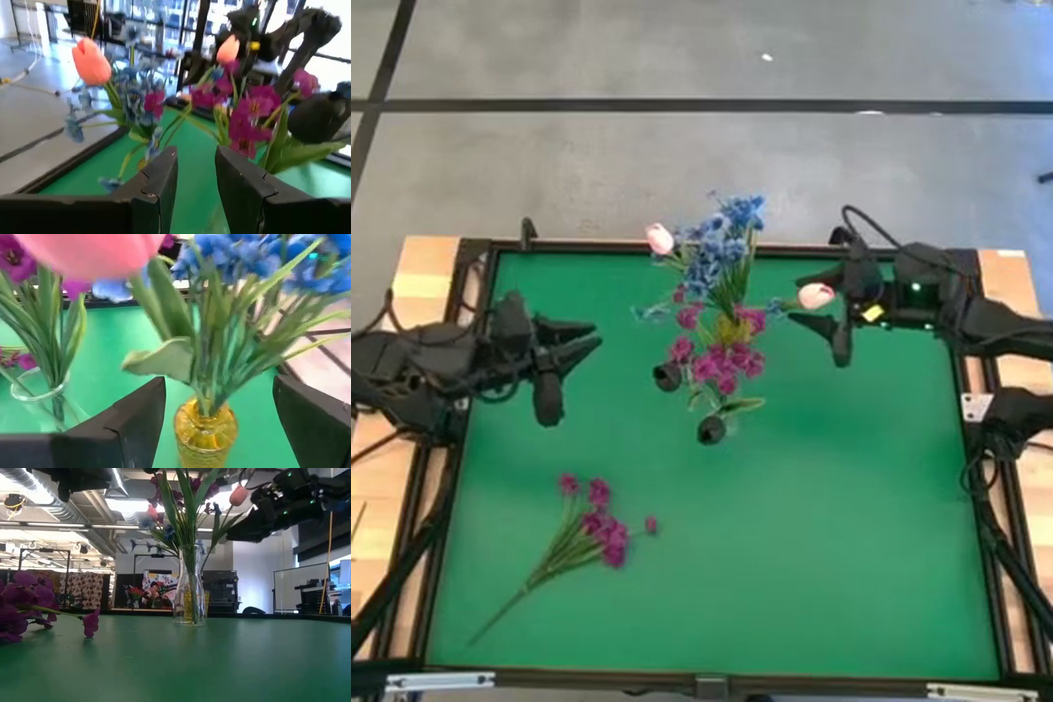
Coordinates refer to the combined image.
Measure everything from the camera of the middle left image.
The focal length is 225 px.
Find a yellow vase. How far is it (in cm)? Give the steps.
Pixel: (206, 435)
Edge pixels: (175, 436), (237, 436)
Apparent span = 237 − 175 = 62 px
Actual span ≈ 6.8 cm
Depth = focal length × actual span ÷ apparent span = 225 × 6.8 ÷ 62 = 24.7 cm
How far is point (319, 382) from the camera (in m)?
1.558
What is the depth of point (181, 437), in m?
0.242
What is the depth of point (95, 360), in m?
0.445
